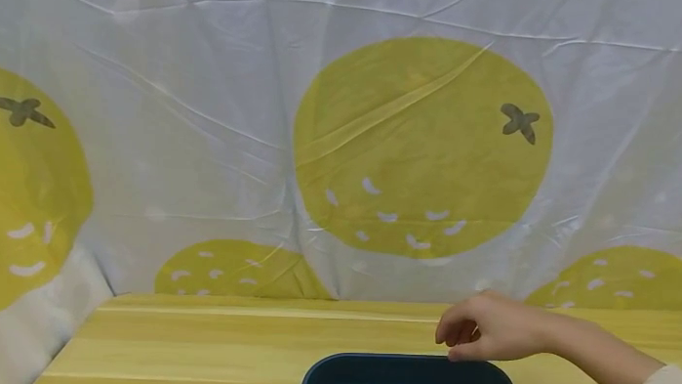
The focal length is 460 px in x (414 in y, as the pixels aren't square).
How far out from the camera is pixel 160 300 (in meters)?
0.75

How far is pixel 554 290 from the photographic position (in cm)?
65.9

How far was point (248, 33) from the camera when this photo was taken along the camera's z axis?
52.9cm

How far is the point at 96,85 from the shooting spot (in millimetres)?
578

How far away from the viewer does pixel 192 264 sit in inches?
28.55

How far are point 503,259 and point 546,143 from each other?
200mm

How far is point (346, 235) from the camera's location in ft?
2.13

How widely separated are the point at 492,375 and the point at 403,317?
7.19 inches

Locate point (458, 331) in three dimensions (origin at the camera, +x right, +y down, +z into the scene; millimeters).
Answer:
(135, 177, 502)

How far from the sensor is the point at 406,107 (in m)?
0.54

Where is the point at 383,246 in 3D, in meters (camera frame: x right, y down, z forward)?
(0.061, 0.086, 0.654)

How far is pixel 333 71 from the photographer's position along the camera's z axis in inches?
20.81

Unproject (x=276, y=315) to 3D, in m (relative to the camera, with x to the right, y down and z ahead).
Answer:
(-0.100, 0.211, 0.705)

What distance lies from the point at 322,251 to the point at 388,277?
0.363ft

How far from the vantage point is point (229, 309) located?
723 mm

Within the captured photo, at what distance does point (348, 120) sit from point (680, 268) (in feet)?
1.77

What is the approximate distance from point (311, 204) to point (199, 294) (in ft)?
0.92

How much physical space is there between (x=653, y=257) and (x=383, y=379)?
441 mm
